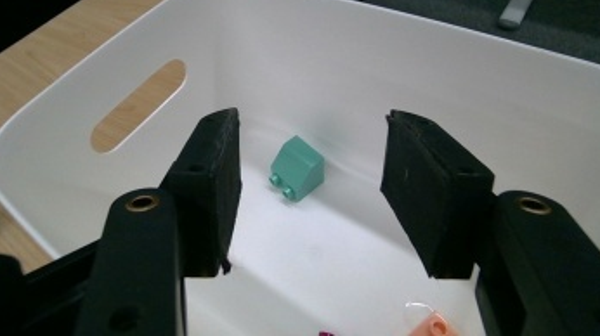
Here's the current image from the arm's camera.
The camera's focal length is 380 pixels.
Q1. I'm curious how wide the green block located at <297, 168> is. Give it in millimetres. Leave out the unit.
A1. 42

